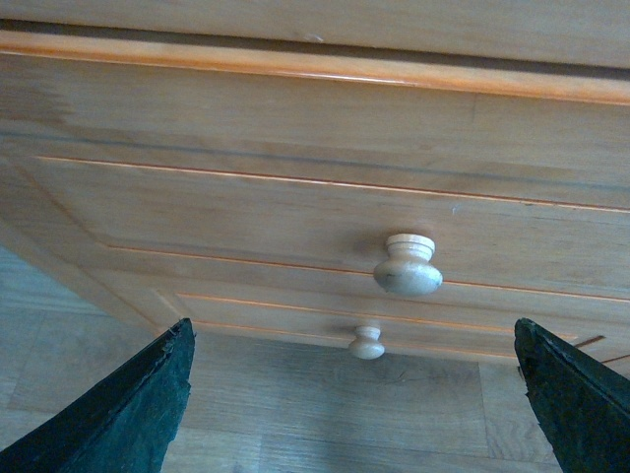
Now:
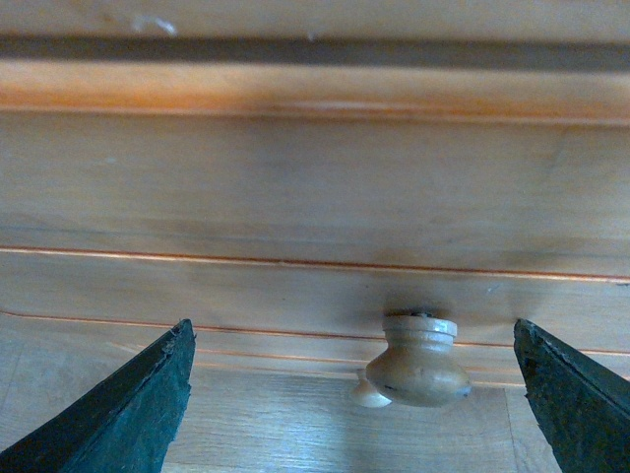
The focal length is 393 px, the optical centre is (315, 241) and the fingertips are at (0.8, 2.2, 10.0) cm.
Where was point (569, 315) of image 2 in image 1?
[505, 239]
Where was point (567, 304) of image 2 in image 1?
[502, 226]
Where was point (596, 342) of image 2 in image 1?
[530, 274]
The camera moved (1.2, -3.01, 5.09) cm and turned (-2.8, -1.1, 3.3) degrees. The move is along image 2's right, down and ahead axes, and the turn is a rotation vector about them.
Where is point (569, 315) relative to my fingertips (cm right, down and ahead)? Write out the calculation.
Match in image 1: (505, 239)
Lens distortion: small
Without the rotation = (505, 239) rotated by (2.8, 1.1, -3.3) degrees = (514, 208)
Disparity in y = 208 - 315 = -107 px
Pixels from centre = 208 - 241 = -33 px
Depth = (focal length · move down - pixels from centre · move ahead) / disparity = (393 · (-3.01) - (-33) · 5.09) / (-107) = (-1182.93 - (-167.97)) / (-107) = -1014.96 / (-107) = 9.5 cm
Right of the camera = (x - centre x) · depth / focal length = (569 - 315) · 9.5 / 393 = 6.1 cm
Down from the camera = (y - centre y) · depth / focal length = (315 - 241) · 9.5 / 393 = 1.8 cm
Offset = (right, down, depth) - fingertips = (6.1, 1.8, 9.5) - (0.8, 2.2, 10.0) = (5.3, -0.4, -0.5) cm
Is that point where the fingertips would close? no
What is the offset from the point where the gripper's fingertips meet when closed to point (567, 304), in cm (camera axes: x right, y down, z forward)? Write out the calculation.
Match in image 1: (502, 226)
Lens distortion: small
Without the rotation = (502, 226) rotated by (2.8, 1.1, -3.3) degrees = (510, 195)
Disparity in y = 195 - 304 = -109 px
Pixels from centre = 195 - 241 = -46 px
Depth = (focal length · move down - pixels from centre · move ahead) / disparity = (393 · (-3.01) - (-46) · 5.09) / (-109) = (-1182.93 - (-234.14)) / (-109) = -948.79 / (-109) = 8.7 cm
Right of the camera = (x - centre x) · depth / focal length = (567 - 315) · 8.7 / 393 = 5.6 cm
Down from the camera = (y - centre y) · depth / focal length = (304 - 241) · 8.7 / 393 = 1.4 cm
Offset = (right, down, depth) - fingertips = (5.6, 1.4, 8.7) - (0.8, 2.2, 10.0) = (4.8, -0.8, -1.3) cm
Is that point where the fingertips would close? maybe
